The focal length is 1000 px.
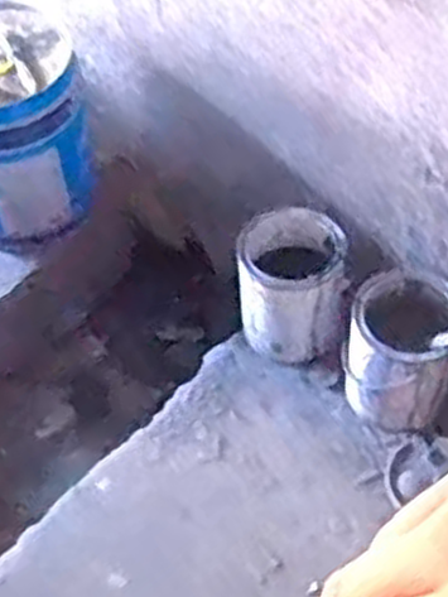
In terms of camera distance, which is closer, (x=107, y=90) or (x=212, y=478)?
(x=212, y=478)

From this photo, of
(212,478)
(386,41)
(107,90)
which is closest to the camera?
(386,41)

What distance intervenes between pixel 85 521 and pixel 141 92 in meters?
0.799

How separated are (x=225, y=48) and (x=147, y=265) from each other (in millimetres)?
530

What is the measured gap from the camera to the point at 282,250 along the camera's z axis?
1.629 meters

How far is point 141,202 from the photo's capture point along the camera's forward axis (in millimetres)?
2009

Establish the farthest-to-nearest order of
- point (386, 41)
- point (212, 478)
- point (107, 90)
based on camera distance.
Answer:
point (107, 90) > point (212, 478) > point (386, 41)

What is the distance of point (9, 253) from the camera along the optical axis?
191.9cm

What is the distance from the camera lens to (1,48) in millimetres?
1699

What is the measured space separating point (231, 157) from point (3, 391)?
63.9 cm

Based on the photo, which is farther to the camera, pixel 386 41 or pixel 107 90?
pixel 107 90

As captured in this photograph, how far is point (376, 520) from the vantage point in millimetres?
1559

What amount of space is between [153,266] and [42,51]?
1.661 ft

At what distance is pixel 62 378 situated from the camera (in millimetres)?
2017

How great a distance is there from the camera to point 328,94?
1.564 m

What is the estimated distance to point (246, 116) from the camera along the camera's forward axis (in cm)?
173.2

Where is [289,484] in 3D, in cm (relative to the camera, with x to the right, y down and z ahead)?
(10.3, 28.8, 155.7)

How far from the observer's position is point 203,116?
1.809 meters

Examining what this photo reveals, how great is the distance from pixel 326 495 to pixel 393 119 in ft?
1.931

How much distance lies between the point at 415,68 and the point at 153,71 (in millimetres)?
577

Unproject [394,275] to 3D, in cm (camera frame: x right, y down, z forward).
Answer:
(26.4, -3.5, 153.6)

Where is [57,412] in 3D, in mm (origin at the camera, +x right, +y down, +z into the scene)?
(-326, 223, 2007)
